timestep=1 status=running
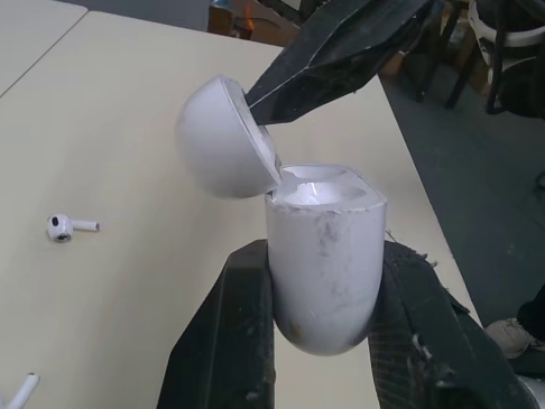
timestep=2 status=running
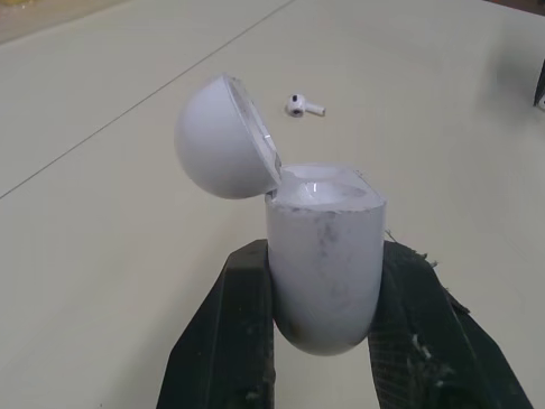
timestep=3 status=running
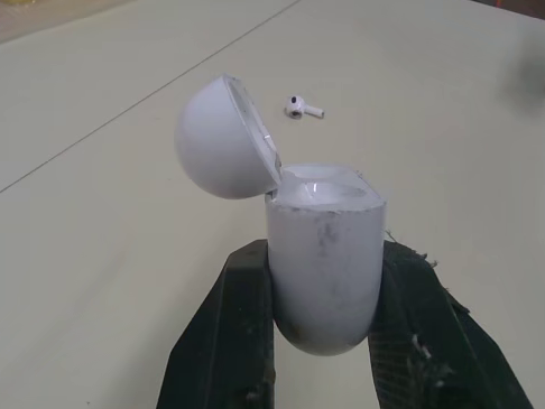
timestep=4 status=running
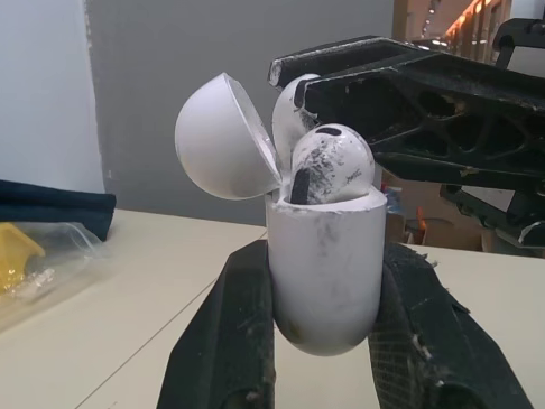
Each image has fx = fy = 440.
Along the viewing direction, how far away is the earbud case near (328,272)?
about 0.07 metres
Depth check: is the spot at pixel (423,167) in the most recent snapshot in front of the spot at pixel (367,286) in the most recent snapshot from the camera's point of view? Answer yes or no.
no
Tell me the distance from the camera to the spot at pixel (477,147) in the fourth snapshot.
about 0.09 metres
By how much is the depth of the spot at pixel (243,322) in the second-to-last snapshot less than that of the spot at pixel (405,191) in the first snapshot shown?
0.34 metres
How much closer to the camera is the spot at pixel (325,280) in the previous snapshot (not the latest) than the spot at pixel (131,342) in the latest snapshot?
0.33 metres
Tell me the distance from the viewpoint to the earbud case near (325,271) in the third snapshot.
about 0.07 metres
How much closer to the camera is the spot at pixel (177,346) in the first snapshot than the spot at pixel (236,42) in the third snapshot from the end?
0.37 metres
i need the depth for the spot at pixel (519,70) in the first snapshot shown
about 0.29 metres
